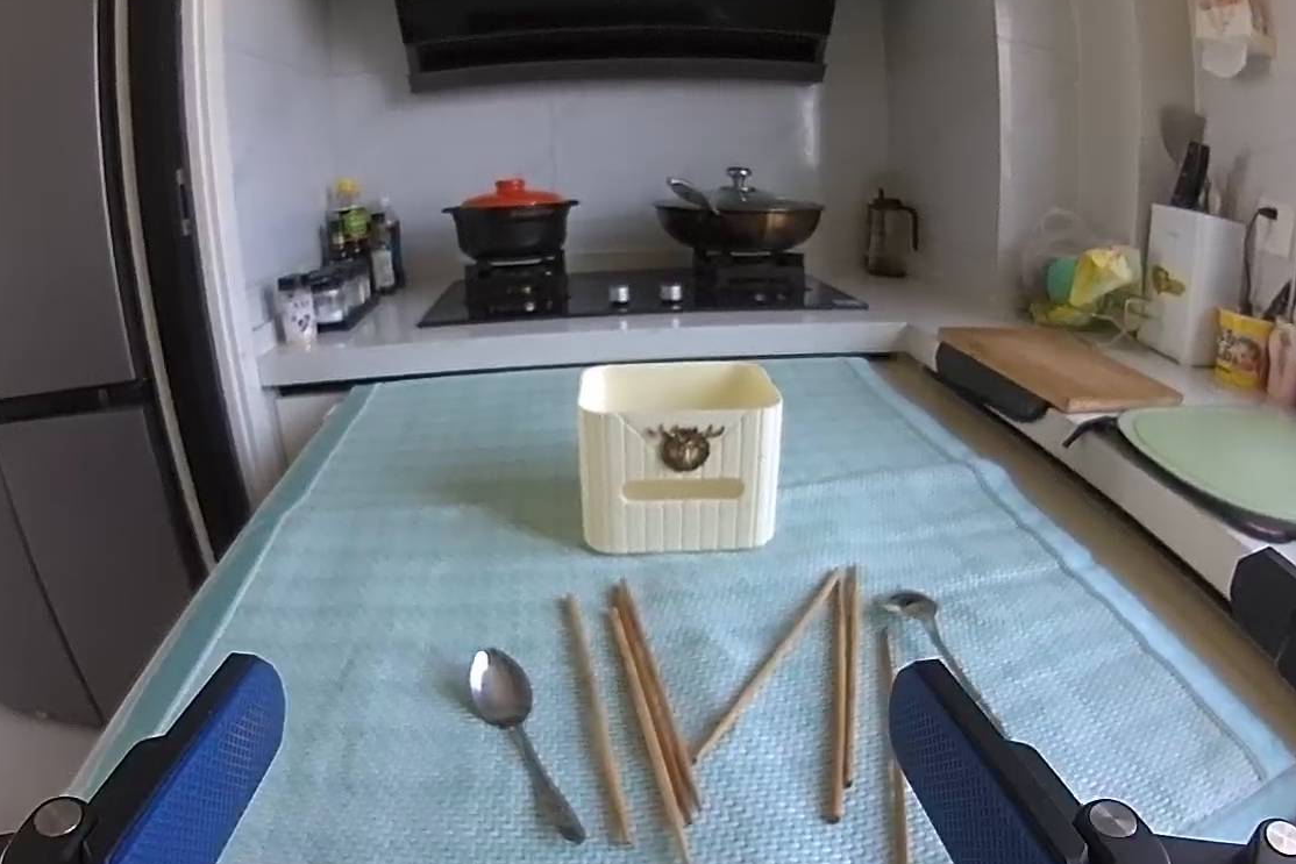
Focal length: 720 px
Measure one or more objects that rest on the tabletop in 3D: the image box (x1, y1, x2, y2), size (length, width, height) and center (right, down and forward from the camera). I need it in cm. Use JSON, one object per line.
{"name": "metal spoon", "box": [469, 648, 586, 843], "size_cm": [13.7, 3.5, 2.5], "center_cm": [-6.6, 17.5, 38.1]}

